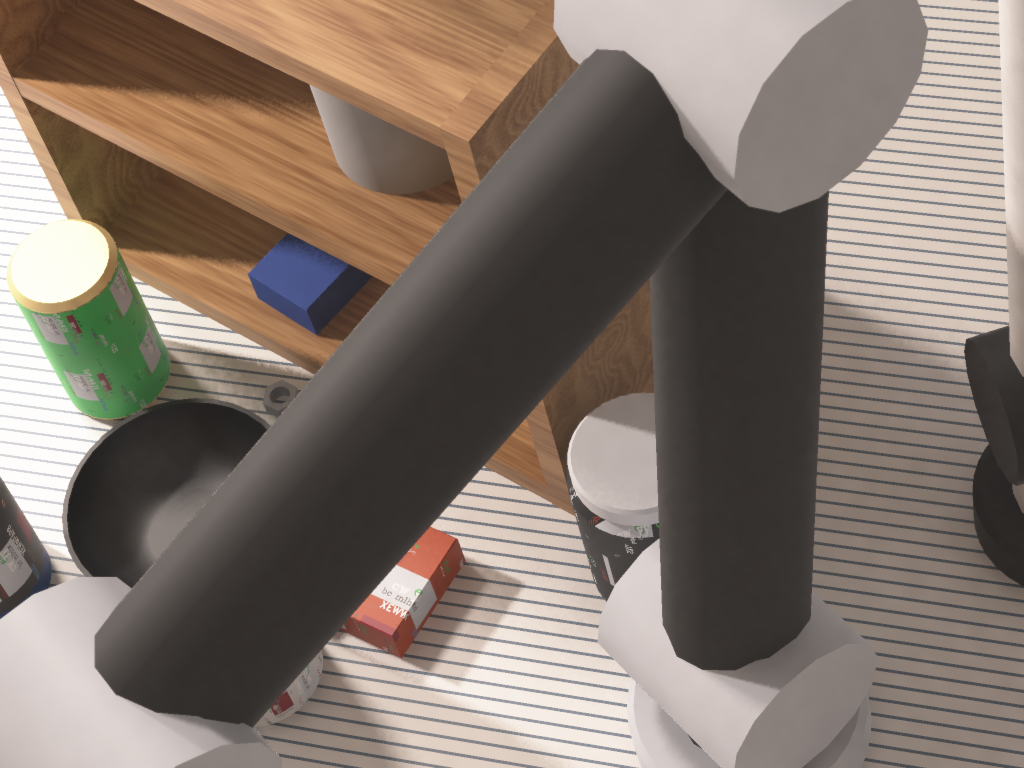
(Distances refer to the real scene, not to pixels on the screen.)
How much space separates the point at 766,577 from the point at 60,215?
0.65 metres

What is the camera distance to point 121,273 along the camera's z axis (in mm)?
1545

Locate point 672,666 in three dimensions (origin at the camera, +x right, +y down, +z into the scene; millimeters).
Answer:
(80, 141, 1336)

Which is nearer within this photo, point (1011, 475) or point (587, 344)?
point (587, 344)

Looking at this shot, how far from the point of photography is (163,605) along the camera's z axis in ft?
3.48

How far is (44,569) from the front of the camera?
155.9cm

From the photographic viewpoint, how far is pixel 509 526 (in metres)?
1.54

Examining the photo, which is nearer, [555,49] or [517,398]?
[517,398]

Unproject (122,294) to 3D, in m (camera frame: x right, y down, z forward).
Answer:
(-0.225, -0.052, 1.550)

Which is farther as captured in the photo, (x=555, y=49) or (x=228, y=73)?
(x=228, y=73)

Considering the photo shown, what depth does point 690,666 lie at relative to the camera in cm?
132.8

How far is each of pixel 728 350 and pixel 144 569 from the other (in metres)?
0.55

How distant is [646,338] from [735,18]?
1.798 ft

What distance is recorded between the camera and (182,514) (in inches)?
61.95

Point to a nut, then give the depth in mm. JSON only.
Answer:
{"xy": [276, 393], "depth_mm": 1609}

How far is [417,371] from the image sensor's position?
1.03m

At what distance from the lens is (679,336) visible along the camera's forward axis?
1128mm

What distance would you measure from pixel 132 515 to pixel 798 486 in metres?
0.51
